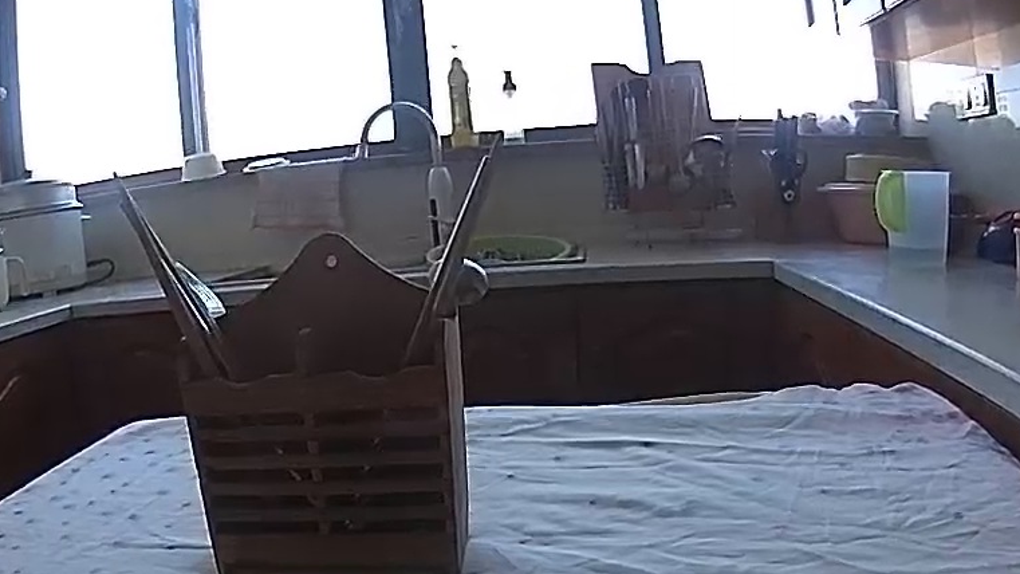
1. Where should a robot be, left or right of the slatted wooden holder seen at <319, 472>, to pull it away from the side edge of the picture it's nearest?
Right.
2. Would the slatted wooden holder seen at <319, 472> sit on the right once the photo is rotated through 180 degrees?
Yes.
